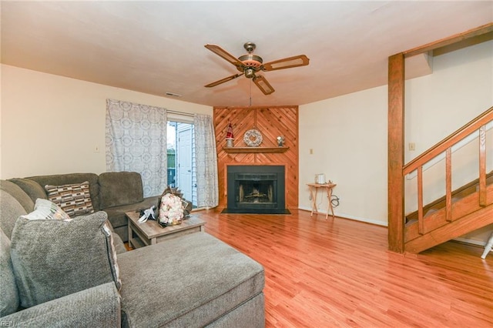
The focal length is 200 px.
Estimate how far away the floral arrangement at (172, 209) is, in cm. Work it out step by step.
Edges: (171, 193), (171, 225)
True size ≈ 33.4 cm
Apparent size = 225 - 193 = 32 px
Distance = focal length × true size / apparent size = 200 × 33.4 / 32 = 208.8 cm
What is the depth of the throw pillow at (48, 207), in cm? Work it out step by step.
Edges: (21, 215), (68, 215)
True size ≈ 29.4 cm
Apparent size = 68 - 21 = 47 px
Distance = focal length × true size / apparent size = 200 × 29.4 / 47 = 125.1 cm
